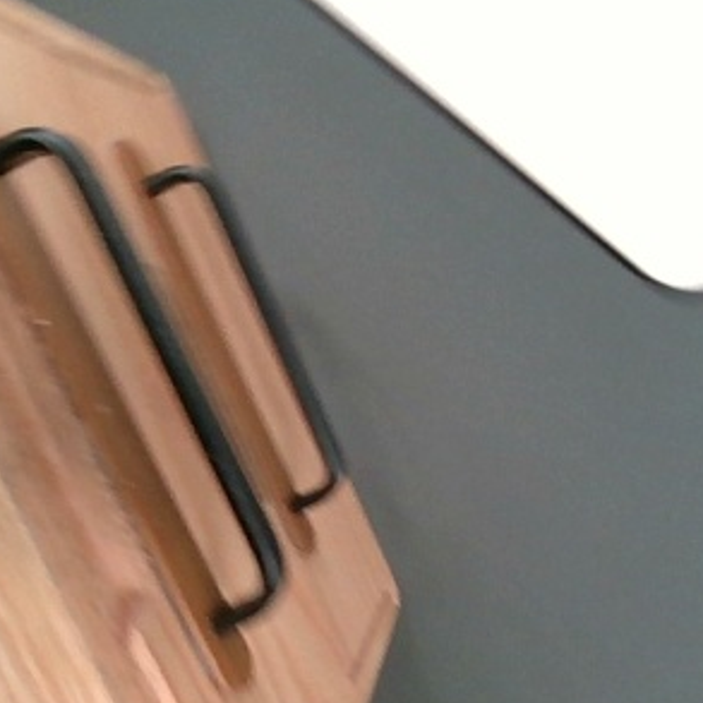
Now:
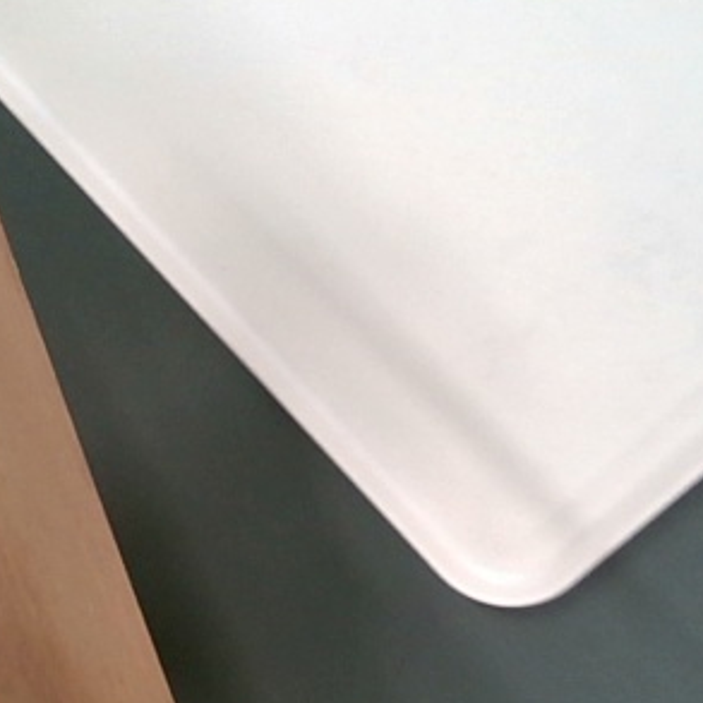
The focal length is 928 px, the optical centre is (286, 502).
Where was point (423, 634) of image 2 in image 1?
[625, 331]
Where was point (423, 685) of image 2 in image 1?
[625, 370]
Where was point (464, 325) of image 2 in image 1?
[653, 84]
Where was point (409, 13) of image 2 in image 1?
out of view
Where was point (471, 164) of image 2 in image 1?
out of view
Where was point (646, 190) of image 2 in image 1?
out of view
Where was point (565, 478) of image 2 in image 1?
out of view
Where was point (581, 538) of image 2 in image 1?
out of view
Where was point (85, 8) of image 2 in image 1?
out of view
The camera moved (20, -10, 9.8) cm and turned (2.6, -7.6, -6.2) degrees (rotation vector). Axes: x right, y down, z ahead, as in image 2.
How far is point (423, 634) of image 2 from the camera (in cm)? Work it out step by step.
Same point in image 1: (625, 331)
Lens distortion: small
With the camera's turn undone = (625, 331) rotated by (-2.6, 7.6, 6.2) degrees = (785, 411)
Shift in x = 785 − 423 = 362 px
Pixels from centre = 785 − 286 = 499 px
Depth = (focal length × move right − pixels from centre × move ahead) ÷ shift = (928 × 20 − 499 × 9.8) ÷ 362 = (18560 − 4890.2) ÷ 362 = 13669.8 ÷ 362 = 37.8 cm
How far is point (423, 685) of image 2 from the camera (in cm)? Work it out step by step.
Same point in image 1: (625, 370)
Lens distortion: small
With the camera's turn undone = (625, 370) rotated by (-2.6, 7.6, 6.2) degrees = (781, 452)
Shift in x = 781 − 423 = 358 px
Pixels from centre = 781 − 286 = 495 px
Depth = (focal length × move right − pixels from centre × move ahead) ÷ shift = (928 × 20 − 495 × 9.8) ÷ 358 = (18560 − 4851) ÷ 358 = 13709 ÷ 358 = 38.3 cm
